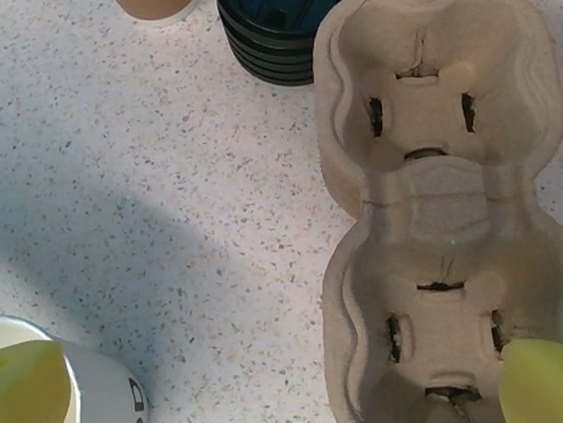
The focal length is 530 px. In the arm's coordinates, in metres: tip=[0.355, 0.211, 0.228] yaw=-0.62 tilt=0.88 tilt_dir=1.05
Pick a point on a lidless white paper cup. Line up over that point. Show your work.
Lidless white paper cup: pixel (105, 422)
Where the gripper would land: (320, 387)
Gap right in the picture: about -0.095 m
Gap up in the picture: about -0.012 m
Picture right, in the arm's axes = (cos(yaw), sin(yaw)) = (cos(-0.62), sin(-0.62)) = (0.814, -0.581)
Picture up, in the arm's axes = (-sin(yaw), cos(yaw)) = (0.581, 0.814)
Move = gap right * picture right + gap up * picture up = -0.095 * (0.814, -0.581) + (-0.012) * (0.581, 0.814) = (-0.084, 0.045) m
Target = tip + move = (0.355, 0.211) + (-0.084, 0.045) = (0.271, 0.256) m
Distance to move = sqrt((-0.084)^2 + 0.045^2) = 0.095 m
Lined up to begin with (within 0.02 m)? 0.095 >= 0.02, so no
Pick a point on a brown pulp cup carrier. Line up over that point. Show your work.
Brown pulp cup carrier: pixel (441, 102)
Where the gripper would land: (320, 387)
Gap right in the picture: about 0.066 m
Gap up in the picture: about 0.135 m
Picture right, in the arm's axes = (cos(yaw), sin(yaw)) = (cos(-0.62), sin(-0.62)) = (0.814, -0.581)
Picture up, in the arm's axes = (-sin(yaw), cos(yaw)) = (0.581, 0.814)
Move = gap right * picture right + gap up * picture up = 0.066 * (0.814, -0.581) + 0.135 * (0.581, 0.814) = (0.132, 0.072) m
Target = tip + move = (0.355, 0.211) + (0.132, 0.072) = (0.487, 0.283) m
Distance to move = sqrt(0.132^2 + 0.072^2) = 0.150 m
Lined up to begin with (within 0.02 m)? 0.150 >= 0.02, so no
